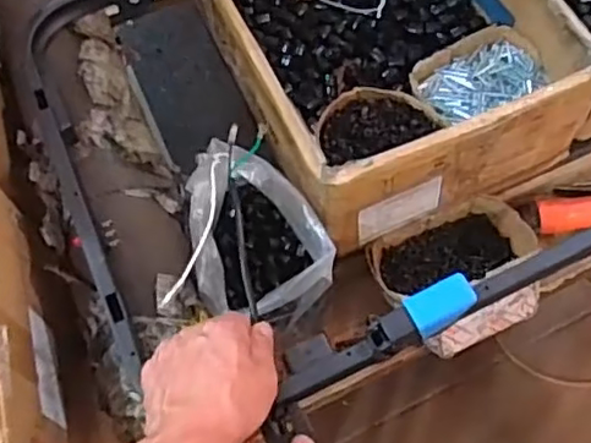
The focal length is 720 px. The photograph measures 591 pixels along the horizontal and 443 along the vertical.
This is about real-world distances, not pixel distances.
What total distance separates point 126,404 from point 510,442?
99.9 centimetres

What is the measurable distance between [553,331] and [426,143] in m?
0.884

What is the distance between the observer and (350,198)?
2.377ft

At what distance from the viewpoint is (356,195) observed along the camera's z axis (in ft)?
2.375

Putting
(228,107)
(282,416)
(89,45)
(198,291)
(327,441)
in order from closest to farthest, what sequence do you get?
1. (282,416)
2. (198,291)
3. (89,45)
4. (228,107)
5. (327,441)

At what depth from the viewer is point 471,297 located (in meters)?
0.564

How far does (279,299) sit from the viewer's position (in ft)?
2.328

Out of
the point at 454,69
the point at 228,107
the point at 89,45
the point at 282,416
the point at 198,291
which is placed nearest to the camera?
the point at 282,416

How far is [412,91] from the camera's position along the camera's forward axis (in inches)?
34.34

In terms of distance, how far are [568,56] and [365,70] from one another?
259 millimetres

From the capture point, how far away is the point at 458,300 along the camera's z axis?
567 mm

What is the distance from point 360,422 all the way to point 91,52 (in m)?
0.902

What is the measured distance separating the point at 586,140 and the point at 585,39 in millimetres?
185

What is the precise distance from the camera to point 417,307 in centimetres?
56.8

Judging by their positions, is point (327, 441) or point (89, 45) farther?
point (327, 441)

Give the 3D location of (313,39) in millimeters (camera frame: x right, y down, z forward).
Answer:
(26, -254, 988)

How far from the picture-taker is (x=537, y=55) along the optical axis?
0.873m

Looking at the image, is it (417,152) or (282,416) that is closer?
(282,416)

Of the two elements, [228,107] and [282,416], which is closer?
[282,416]

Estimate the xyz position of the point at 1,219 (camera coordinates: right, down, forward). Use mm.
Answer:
(-270, -3, 673)

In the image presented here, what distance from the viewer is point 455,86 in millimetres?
877

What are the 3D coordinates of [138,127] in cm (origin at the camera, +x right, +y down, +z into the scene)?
(-16.5, -10.0, 76.2)

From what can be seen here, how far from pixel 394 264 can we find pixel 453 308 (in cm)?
27.6
